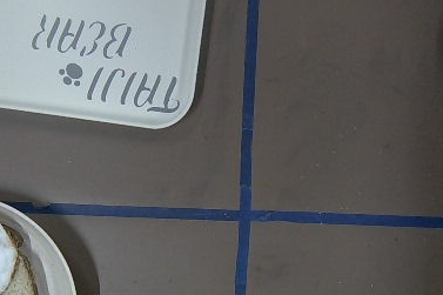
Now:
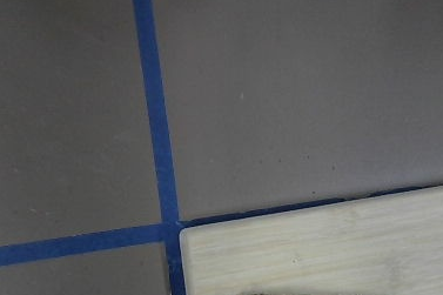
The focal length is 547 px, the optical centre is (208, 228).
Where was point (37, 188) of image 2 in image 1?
[437, 186]
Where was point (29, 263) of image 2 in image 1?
[424, 228]
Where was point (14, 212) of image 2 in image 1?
[423, 198]
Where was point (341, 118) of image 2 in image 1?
out of view
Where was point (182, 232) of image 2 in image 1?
out of view
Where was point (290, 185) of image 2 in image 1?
out of view
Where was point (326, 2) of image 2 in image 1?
out of view
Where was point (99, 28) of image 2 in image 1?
out of view
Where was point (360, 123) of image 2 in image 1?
out of view
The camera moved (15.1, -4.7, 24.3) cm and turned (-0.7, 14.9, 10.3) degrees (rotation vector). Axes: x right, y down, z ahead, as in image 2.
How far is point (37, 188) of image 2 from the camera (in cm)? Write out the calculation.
Match in image 1: (437, 186)
Lens distortion: small
Corrected for the turn = (437, 186) rotated by (0.7, -14.9, -10.3) degrees = (273, 157)
Shift in x = 273 - 37 = 236 px
Pixels from centre = 273 - 208 = 65 px
Depth = (focal length * move right - pixels from centre * move ahead) / shift = (547 * 15.1 - 65 * 24.3) / 236 = (8259.7 - 1579.5) / 236 = 6680.2 / 236 = 28.3 cm
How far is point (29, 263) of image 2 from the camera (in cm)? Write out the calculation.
Match in image 1: (424, 228)
Lens distortion: small
Corrected for the turn = (424, 228) rotated by (0.7, -14.9, -10.3) degrees = (269, 198)
Shift in x = 269 - 29 = 240 px
Pixels from centre = 269 - 208 = 61 px
Depth = (focal length * move right - pixels from centre * move ahead) / shift = (547 * 15.1 - 61 * 24.3) / 240 = (8259.7 - 1482.3) / 240 = 6777.4 / 240 = 28.2 cm
